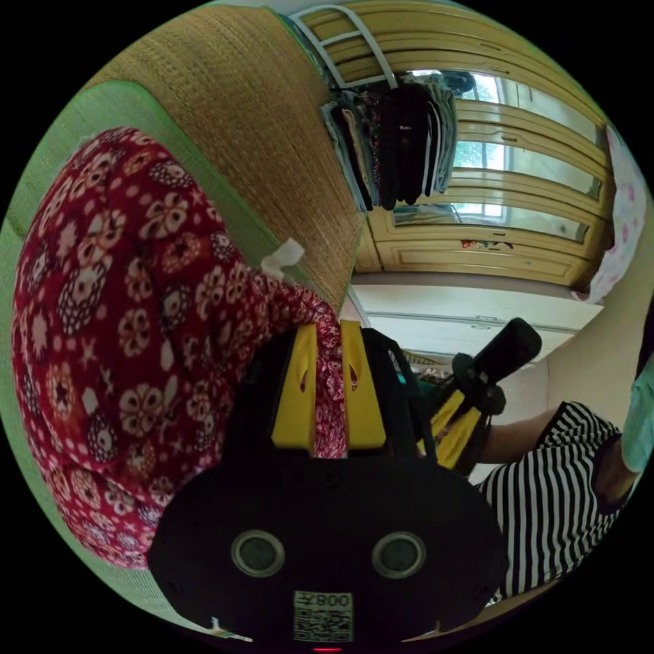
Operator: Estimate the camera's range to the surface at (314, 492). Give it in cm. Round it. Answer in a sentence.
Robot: The surface at (314, 492) is at a depth of 4 cm.
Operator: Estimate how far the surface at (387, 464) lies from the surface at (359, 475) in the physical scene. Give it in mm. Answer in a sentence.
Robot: The direct distance between the surface at (359, 475) and the surface at (387, 464) works out to 9 mm.
